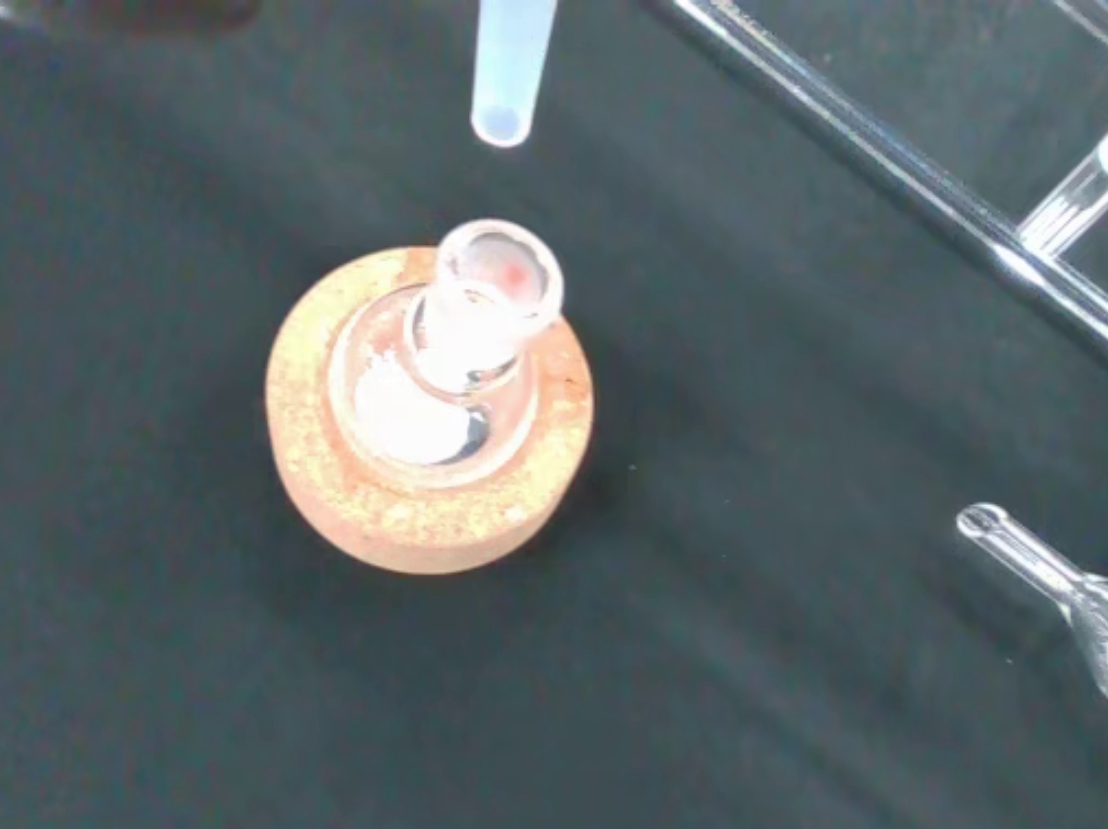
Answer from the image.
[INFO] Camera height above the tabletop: 0.339m.
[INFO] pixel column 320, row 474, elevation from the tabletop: 0.028m.
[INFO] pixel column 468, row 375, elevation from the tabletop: 0.056m.
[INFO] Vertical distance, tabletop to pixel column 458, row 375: 0.055m.
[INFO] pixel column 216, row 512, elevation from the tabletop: 0.000m.
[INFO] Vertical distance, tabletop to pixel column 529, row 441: 0.029m.
